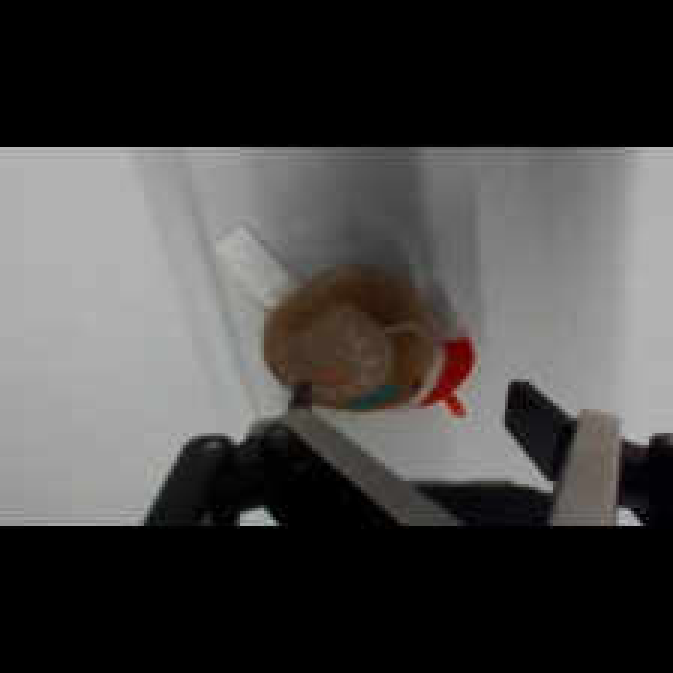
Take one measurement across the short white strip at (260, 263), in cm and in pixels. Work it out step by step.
True span ≈ 2.9 cm
Edges: (242, 280), (271, 254)
Span in the image = √((271 - 242)² + (280 - 254)²) = 39 px
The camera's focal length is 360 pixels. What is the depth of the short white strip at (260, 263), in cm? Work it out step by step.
Distance from the camera = focal length × true span / span in the image = 360 × 2.9 / 39 = 26.8 cm
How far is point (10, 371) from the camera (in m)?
0.299
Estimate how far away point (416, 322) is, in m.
0.207
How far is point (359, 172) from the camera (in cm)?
24.5
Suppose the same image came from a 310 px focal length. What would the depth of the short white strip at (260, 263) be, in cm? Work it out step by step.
Distance from the camera = focal length × true span / span in the image = 310 × 2.9 / 39 = 23.1 cm
